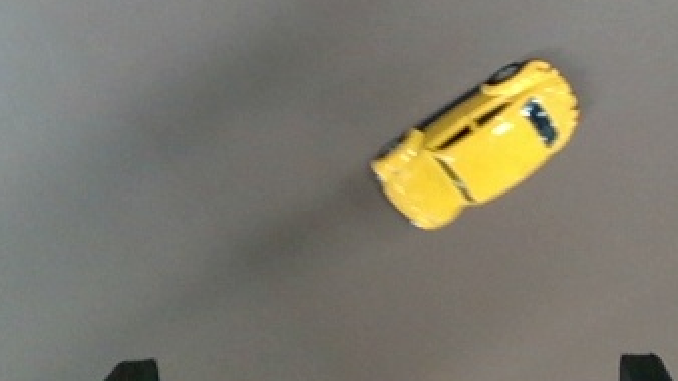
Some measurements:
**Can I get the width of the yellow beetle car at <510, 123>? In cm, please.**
~5.2cm.

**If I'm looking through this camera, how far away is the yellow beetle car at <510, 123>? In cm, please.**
~37.8cm.

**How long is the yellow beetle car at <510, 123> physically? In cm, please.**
~10.8cm.

